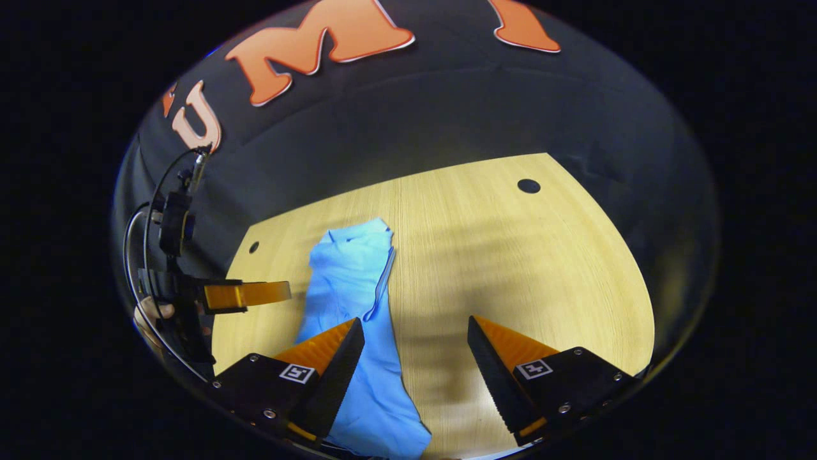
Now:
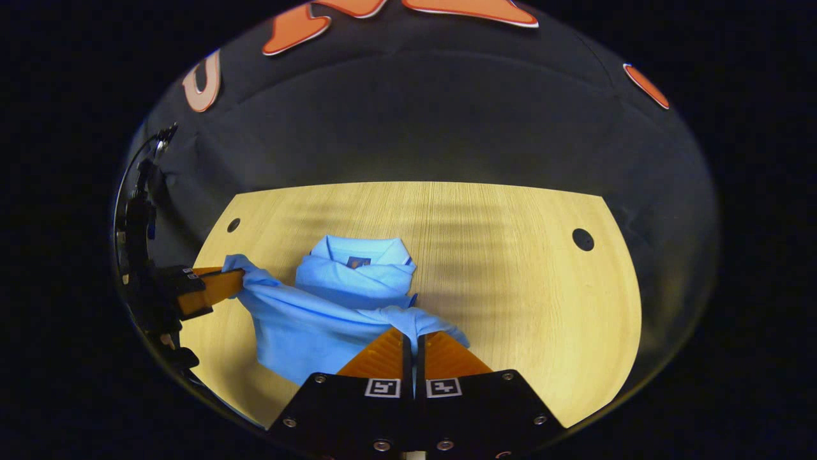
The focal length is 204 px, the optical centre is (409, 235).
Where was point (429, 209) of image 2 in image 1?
[400, 196]
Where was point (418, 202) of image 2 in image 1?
[391, 194]
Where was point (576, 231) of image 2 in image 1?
[520, 181]
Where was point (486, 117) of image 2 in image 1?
[412, 119]
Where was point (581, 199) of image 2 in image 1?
[525, 159]
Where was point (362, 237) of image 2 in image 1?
[353, 224]
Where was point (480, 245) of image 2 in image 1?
[440, 209]
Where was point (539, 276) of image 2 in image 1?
[491, 218]
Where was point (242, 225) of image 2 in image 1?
[261, 246]
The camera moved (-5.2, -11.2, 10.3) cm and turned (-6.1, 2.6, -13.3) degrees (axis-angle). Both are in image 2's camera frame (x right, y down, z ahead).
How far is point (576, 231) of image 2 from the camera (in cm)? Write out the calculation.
In image 1: (520, 181)
Lens distortion: too large to triangulate
Depth by eye ≈ 30.1 cm
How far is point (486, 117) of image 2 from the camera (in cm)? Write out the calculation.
In image 1: (412, 119)
Lens distortion: too large to triangulate
Depth by eye ≈ 23.2 cm
